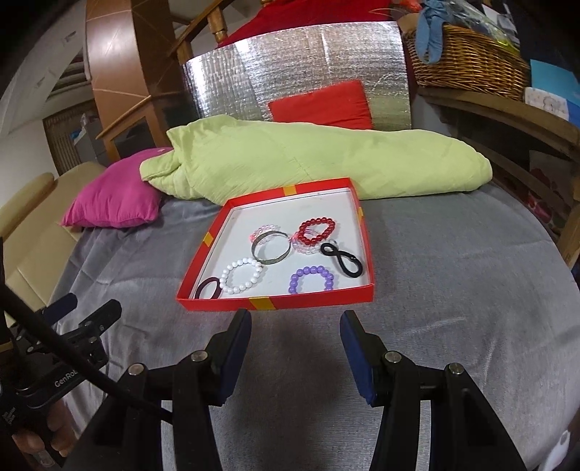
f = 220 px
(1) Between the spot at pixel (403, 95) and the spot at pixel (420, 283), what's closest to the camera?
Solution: the spot at pixel (420, 283)
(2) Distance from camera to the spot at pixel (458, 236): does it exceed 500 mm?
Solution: no
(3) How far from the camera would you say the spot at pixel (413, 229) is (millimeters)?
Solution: approximately 320 mm
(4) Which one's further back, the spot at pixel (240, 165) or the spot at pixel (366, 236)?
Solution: the spot at pixel (240, 165)
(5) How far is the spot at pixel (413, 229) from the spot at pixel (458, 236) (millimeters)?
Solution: approximately 82 mm
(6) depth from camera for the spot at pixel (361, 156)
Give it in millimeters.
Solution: approximately 389 mm
